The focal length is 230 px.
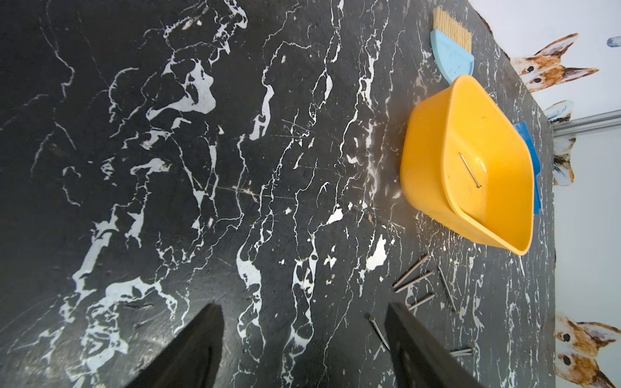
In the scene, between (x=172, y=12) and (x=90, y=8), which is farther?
(x=172, y=12)

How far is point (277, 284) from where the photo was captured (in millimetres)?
196

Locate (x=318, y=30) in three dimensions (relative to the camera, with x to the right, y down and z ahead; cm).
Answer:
(0.8, -15.9, 23.2)

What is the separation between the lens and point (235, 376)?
17.6 centimetres

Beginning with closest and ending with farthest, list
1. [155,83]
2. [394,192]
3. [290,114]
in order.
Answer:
[155,83], [290,114], [394,192]

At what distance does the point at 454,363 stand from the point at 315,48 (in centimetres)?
24.8

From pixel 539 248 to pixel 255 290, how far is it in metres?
0.67

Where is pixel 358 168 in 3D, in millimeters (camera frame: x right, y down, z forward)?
(52, -26, 253)

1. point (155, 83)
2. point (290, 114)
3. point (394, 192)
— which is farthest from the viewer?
point (394, 192)

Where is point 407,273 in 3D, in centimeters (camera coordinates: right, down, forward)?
(11.8, 9.0, 28.3)

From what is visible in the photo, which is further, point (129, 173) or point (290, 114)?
point (290, 114)

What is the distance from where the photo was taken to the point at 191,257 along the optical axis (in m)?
0.16

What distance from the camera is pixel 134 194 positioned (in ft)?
0.48

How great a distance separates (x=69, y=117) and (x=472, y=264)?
490 mm

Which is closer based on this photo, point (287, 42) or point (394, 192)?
point (287, 42)

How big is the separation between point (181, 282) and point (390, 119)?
270mm

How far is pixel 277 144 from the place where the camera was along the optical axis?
202 millimetres

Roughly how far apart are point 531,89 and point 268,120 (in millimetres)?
744

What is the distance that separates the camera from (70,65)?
0.434 feet

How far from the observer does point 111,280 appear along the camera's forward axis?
140 millimetres

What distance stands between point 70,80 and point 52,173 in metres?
0.05

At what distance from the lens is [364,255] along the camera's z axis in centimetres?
25.1

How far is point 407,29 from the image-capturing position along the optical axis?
1.038 feet
